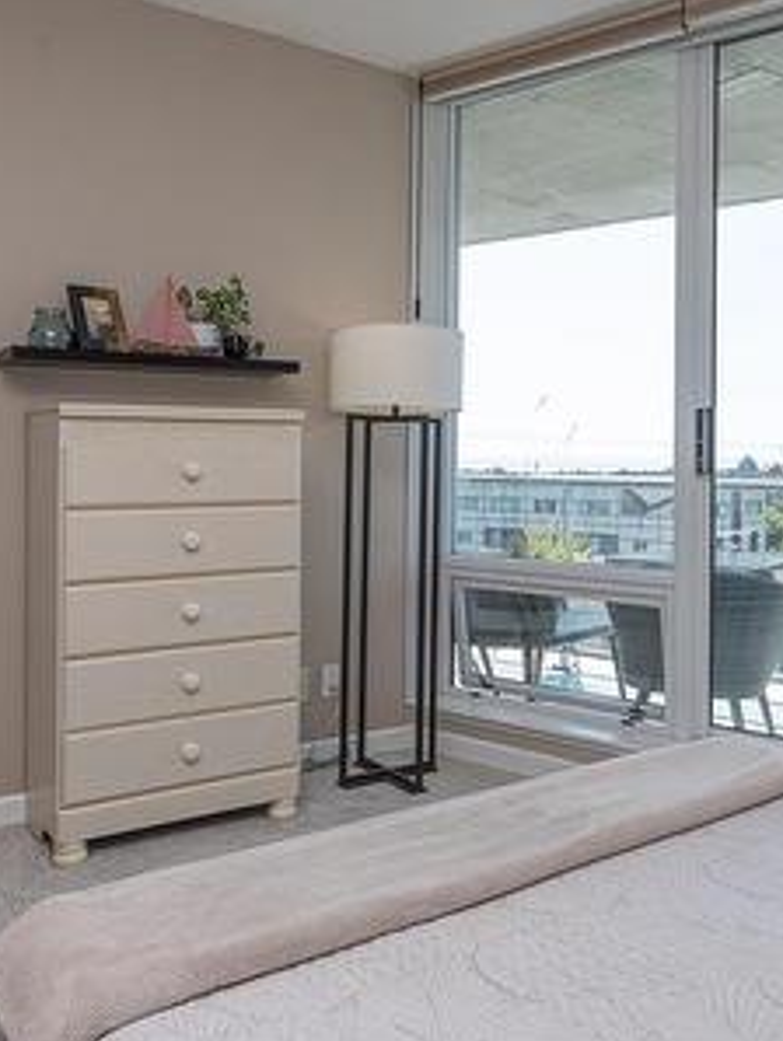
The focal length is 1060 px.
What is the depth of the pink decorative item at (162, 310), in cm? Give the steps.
Edges: (166, 276), (166, 350)
Actual size ≈ 23.2 cm
Apparent size = 350 − 276 = 74 px
Distance = focal length × actual size ÷ apparent size = 1060 × 23.2 ÷ 74 = 332.3 cm
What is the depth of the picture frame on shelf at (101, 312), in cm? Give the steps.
Edges: (97, 285), (97, 349)
Actual size ≈ 19.5 cm
Apparent size = 349 − 285 = 64 px
Distance = focal length × actual size ÷ apparent size = 1060 × 19.5 ÷ 64 = 323.0 cm
